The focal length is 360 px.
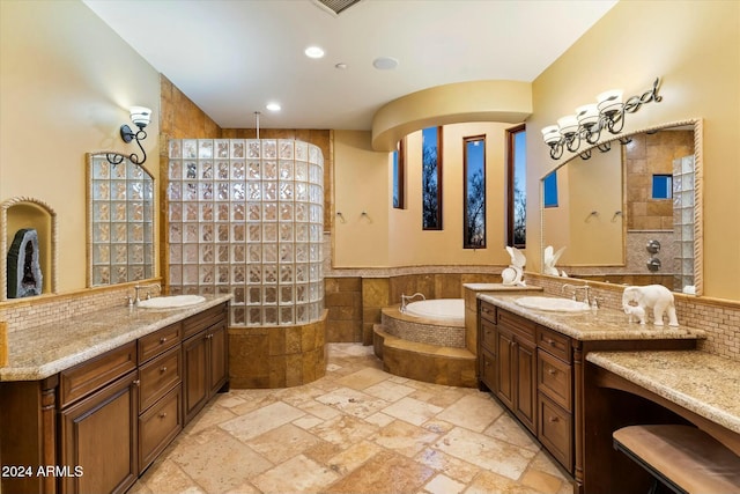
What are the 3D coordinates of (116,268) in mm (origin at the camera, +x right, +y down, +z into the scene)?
(-1839, 159, 2615)

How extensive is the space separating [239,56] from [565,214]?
290 cm

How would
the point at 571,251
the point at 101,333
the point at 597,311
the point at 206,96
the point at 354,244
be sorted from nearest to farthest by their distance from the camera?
the point at 101,333
the point at 597,311
the point at 571,251
the point at 206,96
the point at 354,244

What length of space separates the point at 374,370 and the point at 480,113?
2708 millimetres

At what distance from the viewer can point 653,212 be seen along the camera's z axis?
2.07 m

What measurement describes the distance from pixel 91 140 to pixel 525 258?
3595mm

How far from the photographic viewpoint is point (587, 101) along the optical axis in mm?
2576

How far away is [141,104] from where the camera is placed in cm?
291

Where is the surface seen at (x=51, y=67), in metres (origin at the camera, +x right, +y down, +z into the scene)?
(-1.80, -1.02, 2.04)

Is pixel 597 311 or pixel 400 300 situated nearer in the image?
pixel 597 311

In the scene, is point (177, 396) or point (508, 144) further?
point (508, 144)

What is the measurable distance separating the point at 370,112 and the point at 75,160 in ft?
9.19

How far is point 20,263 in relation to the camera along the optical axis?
1.86 metres

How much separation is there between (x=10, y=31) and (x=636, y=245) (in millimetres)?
3584

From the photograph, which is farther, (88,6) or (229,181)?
(229,181)

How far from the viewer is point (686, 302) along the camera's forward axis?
1.84 metres

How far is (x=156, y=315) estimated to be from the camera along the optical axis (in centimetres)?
218

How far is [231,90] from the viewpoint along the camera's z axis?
3.54 m

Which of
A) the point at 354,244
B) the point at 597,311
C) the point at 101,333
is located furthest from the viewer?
the point at 354,244

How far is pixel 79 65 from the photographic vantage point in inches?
88.7

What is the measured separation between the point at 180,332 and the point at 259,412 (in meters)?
0.92

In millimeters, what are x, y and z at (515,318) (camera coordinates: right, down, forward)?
(988, 488, 2459)

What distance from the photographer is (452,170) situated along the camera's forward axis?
16.7 feet
